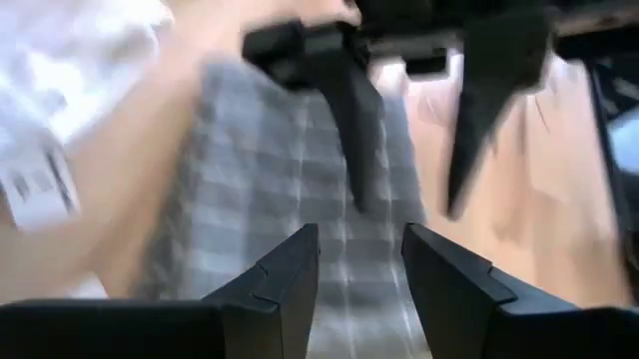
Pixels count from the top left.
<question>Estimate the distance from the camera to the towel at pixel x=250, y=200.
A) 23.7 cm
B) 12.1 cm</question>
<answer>A</answer>
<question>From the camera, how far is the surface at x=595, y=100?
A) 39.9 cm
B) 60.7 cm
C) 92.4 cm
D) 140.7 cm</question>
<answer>A</answer>
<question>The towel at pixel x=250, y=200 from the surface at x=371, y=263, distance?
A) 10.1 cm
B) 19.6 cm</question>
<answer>A</answer>
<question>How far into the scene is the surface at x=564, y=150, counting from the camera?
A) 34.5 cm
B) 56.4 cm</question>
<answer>A</answer>
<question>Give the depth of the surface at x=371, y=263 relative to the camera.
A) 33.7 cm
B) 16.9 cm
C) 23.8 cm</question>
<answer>C</answer>
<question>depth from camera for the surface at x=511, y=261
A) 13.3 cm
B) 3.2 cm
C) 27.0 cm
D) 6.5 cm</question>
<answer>C</answer>
